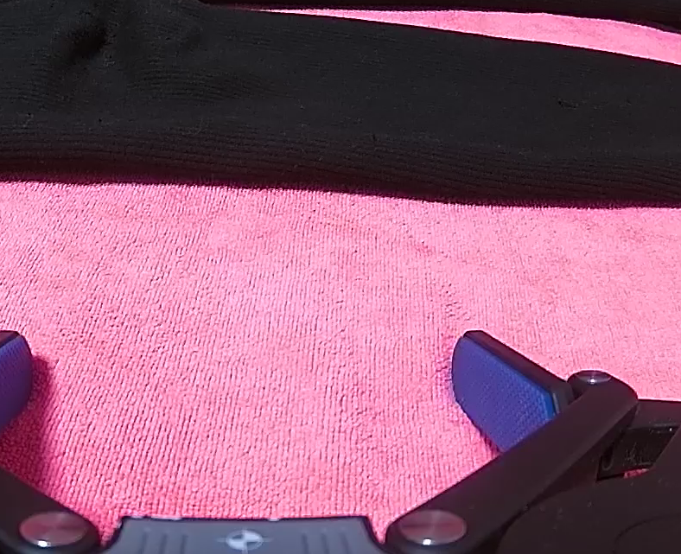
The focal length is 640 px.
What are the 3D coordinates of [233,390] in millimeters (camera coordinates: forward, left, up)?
(149, 24, -27)

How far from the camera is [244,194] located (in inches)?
7.87

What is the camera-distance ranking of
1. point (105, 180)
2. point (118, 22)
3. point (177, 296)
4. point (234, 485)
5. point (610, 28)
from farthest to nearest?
point (610, 28), point (118, 22), point (105, 180), point (177, 296), point (234, 485)

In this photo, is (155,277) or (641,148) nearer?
(155,277)

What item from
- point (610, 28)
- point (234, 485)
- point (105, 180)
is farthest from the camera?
point (610, 28)

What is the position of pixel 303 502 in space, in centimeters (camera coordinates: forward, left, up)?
(13.0, 0.6, -4.7)

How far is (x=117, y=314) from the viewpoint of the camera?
0.526 ft

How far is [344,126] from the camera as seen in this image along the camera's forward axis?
211 mm

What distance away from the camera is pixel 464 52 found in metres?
0.259

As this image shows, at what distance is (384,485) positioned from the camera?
0.443 ft

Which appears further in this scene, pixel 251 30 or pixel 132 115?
pixel 251 30

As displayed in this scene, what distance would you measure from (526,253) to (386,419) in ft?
0.244

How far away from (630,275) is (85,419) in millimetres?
159

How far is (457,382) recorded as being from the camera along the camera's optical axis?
0.152 meters

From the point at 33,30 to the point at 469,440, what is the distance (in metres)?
0.224

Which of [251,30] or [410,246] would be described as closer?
[410,246]

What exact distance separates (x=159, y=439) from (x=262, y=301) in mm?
48

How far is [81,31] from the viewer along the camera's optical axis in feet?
0.763

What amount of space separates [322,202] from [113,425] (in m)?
0.096

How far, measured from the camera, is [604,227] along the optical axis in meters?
0.203

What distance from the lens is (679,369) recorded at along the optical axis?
163 mm

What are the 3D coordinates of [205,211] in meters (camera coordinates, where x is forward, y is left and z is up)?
(0.192, 0.041, 0.020)

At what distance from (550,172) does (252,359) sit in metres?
0.117
